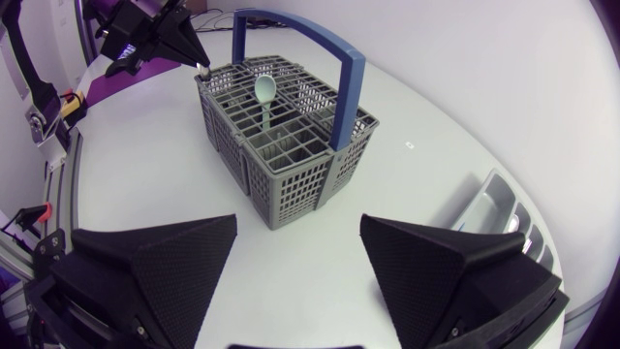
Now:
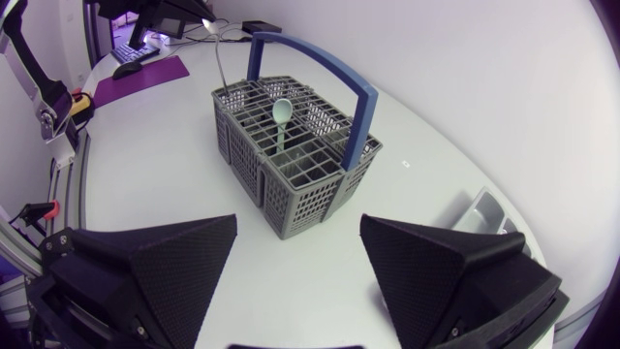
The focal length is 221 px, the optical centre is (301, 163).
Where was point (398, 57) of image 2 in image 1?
[396, 35]
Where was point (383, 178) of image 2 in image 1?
[384, 161]
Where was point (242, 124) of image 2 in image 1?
[223, 106]
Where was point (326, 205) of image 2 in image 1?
[318, 190]
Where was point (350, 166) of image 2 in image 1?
[339, 145]
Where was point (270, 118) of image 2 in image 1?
[253, 98]
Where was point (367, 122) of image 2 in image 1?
[355, 92]
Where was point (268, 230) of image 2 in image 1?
[258, 220]
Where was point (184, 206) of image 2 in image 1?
[171, 198]
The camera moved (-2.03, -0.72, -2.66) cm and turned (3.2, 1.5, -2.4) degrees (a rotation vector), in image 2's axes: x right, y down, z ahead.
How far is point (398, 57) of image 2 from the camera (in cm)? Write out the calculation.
In image 1: (396, 35)
Lens distortion: too large to triangulate
Depth by eye: about 61.7 cm
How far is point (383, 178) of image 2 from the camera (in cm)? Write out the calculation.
In image 1: (384, 161)
Lens distortion: small
Corrected for the turn = (384, 161) rotated by (-3.2, -1.5, 2.4) degrees = (377, 177)
Parallax in x = 377 - 383 = -6 px, too small to triangulate
Depth by eye: about 40.2 cm
